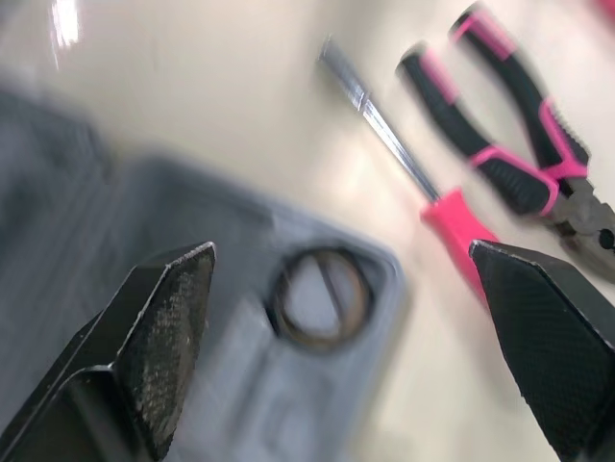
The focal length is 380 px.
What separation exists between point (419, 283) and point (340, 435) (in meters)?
0.073

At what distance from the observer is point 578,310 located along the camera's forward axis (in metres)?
0.062

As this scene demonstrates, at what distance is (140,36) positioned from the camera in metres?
0.176

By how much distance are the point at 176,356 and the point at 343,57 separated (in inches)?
6.44

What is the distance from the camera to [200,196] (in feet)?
0.505

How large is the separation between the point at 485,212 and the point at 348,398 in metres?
0.108

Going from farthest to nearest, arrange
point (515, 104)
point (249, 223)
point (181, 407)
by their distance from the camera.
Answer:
point (515, 104) > point (249, 223) > point (181, 407)

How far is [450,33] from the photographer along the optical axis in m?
0.195

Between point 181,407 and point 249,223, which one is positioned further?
point 249,223

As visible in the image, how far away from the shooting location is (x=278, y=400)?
0.153 meters

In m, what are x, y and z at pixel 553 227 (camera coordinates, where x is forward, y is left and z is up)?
(0.181, -0.119, 0.001)

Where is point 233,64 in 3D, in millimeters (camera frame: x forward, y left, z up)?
(179, 36, 79)

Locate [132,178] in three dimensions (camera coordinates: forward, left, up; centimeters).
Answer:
(14.9, 7.0, 2.1)

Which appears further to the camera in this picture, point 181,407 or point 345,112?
point 345,112

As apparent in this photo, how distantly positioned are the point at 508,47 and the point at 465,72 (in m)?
0.022

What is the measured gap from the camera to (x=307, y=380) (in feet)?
0.510

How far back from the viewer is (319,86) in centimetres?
18.2

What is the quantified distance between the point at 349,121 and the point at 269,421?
13.8 centimetres

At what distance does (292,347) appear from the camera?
0.156 metres

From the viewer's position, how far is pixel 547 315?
6.9cm

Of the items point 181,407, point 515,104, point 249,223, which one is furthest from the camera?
point 515,104

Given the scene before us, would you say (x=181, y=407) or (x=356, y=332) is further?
(x=356, y=332)

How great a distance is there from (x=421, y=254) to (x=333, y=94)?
87mm
